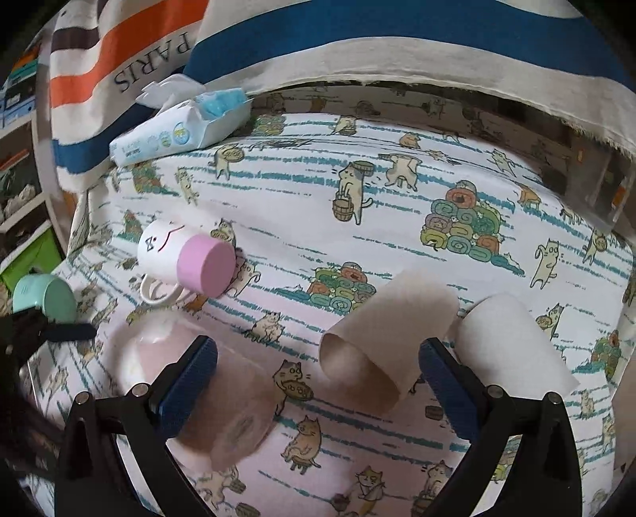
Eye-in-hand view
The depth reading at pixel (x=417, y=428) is 14.7 centimeters.
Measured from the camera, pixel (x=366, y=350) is 13.4 centimeters away.
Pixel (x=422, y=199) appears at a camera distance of 17.7 centimeters.
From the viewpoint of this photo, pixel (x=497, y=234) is 16.5 centimeters away.
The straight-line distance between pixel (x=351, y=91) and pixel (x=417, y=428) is 38.4 centimeters.
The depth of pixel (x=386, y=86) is 24.3 centimeters.
